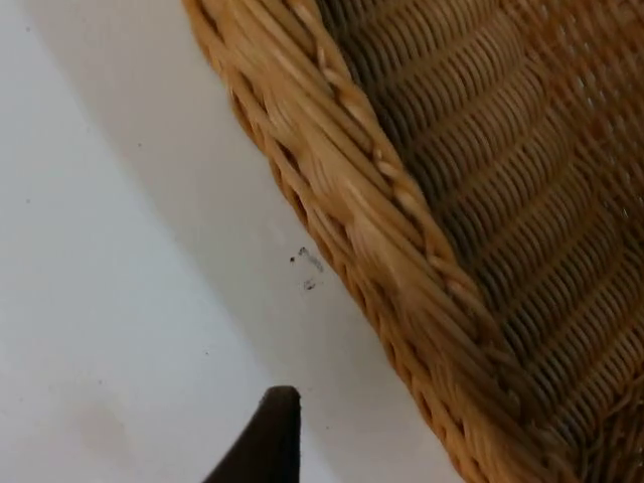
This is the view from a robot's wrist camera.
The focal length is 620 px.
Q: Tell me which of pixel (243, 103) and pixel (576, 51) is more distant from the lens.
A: pixel (576, 51)
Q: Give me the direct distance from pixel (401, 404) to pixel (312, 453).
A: 4.0 cm
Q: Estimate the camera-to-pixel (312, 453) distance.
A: 19.9 cm
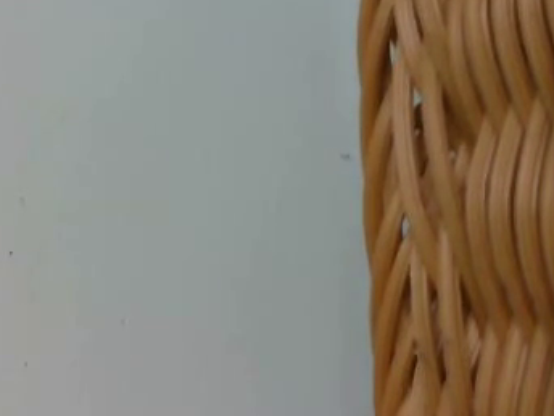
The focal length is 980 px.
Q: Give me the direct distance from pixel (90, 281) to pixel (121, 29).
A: 7.9 cm
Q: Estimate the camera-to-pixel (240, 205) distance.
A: 31.2 cm
